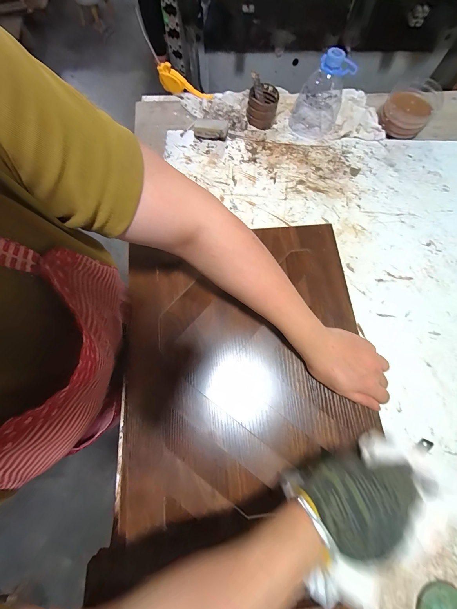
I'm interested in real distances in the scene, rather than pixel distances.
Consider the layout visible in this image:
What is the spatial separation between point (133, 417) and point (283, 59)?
183.0 centimetres

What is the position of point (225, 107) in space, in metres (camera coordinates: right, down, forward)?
(-0.006, -0.470, 0.586)

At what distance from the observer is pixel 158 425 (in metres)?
0.317

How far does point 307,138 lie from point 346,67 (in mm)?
125

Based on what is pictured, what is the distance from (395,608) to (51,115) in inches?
25.36

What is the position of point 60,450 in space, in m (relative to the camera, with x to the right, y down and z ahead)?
(-0.154, 0.133, 0.225)

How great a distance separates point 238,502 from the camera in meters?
0.298

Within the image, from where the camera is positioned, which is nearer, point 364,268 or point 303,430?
point 303,430

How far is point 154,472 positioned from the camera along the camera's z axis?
0.303m

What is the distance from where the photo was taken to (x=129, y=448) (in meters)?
0.313

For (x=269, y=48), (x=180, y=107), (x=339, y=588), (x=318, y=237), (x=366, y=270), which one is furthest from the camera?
(x=269, y=48)

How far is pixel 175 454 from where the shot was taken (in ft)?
1.010

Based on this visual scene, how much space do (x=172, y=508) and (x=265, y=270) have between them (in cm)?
30.1

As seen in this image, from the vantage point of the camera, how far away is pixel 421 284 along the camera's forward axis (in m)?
0.459

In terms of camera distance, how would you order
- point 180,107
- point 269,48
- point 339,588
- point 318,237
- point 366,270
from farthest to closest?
point 269,48 > point 180,107 > point 366,270 > point 318,237 > point 339,588

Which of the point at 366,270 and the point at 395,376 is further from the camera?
the point at 366,270

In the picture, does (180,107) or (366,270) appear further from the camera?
(180,107)

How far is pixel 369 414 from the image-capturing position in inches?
12.87

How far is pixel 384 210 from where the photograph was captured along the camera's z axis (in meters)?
0.505

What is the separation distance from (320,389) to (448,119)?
740 mm

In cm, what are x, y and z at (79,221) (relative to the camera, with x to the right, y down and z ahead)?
(-12.0, -6.7, 19.8)

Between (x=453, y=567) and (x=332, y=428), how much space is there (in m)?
0.271

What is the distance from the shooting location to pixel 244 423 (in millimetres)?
322
